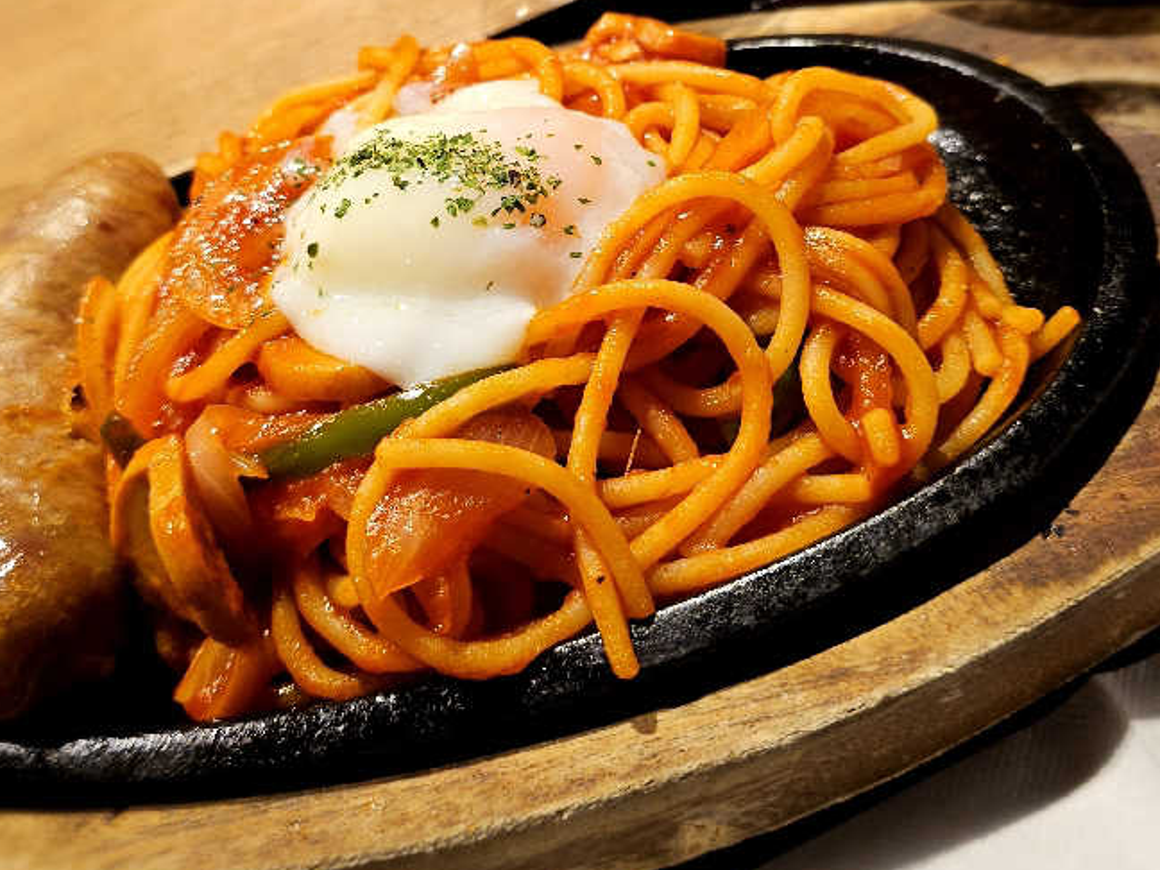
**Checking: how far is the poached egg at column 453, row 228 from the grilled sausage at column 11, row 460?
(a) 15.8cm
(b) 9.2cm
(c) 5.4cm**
(b)

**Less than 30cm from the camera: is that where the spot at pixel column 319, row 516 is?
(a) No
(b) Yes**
(a)

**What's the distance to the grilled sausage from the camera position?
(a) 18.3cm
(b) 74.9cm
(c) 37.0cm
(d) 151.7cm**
(c)

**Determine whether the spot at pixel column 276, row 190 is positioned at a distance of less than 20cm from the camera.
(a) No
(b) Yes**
(a)

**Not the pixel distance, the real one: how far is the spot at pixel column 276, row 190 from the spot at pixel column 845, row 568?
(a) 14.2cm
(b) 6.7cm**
(a)

